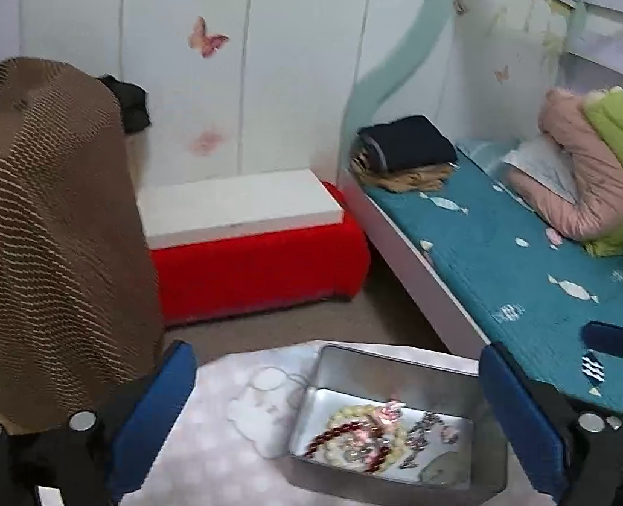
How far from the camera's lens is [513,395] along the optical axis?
0.08 meters

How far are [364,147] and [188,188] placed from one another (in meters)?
0.62

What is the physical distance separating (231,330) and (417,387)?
103.2 centimetres

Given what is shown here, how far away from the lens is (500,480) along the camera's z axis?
183mm

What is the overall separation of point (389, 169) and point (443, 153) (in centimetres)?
22.4

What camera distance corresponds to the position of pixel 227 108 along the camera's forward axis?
114.7 centimetres

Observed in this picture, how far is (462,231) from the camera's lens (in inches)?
40.83

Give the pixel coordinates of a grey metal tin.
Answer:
(482, 487)

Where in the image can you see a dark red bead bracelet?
[329, 436]

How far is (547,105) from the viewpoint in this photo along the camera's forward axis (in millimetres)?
1116

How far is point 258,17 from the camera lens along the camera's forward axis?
0.98m

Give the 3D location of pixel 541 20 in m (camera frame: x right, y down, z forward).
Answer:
(1.039, -1.070, 1.208)

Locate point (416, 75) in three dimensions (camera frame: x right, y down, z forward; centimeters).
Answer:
(39.3, -67.7, 125.3)

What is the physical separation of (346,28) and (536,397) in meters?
1.28

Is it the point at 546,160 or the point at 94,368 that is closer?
the point at 94,368

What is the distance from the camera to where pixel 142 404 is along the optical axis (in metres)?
0.08

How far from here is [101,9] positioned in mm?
793

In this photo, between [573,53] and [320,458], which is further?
[573,53]
